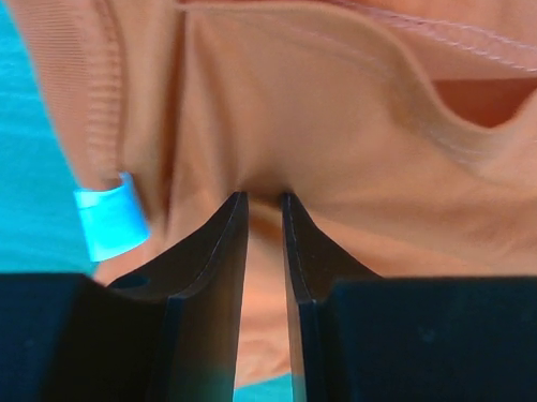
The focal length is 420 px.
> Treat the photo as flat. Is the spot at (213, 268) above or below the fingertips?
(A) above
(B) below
B
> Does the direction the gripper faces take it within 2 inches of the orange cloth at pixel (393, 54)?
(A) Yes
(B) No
B
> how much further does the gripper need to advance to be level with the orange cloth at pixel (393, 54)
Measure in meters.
0.013 meters
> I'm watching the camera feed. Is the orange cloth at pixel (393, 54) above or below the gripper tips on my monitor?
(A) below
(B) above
B
